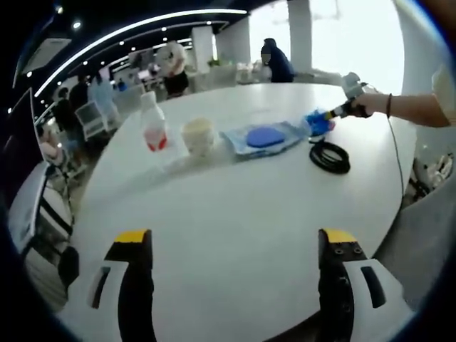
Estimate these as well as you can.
> In terms of width, is the cup smaller than 120 mm? Reply YES or NO.
YES
> Picture the camera frozen in place: which way must the bottle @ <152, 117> move to reach the horizontal centre of the image?
Right
> In camera terms, the target is the cup @ <197, 132>: what left/right, up/down and forward/back move should the bottle @ <152, 117> make to get there?
79 mm right, 23 mm down and 42 mm forward
